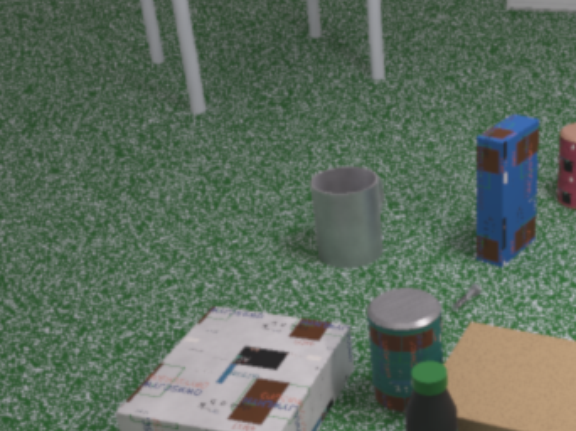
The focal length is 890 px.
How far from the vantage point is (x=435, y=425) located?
0.716 meters

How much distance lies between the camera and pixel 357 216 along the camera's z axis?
113.8cm

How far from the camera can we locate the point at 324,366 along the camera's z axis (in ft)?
2.889

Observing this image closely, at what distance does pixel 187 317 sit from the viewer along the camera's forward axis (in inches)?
43.49

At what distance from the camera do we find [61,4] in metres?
2.722

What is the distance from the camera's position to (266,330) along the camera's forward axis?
3.110ft

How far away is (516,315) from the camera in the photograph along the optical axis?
1.022 m

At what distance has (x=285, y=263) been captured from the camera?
120.0cm

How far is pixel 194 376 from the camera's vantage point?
2.918 feet
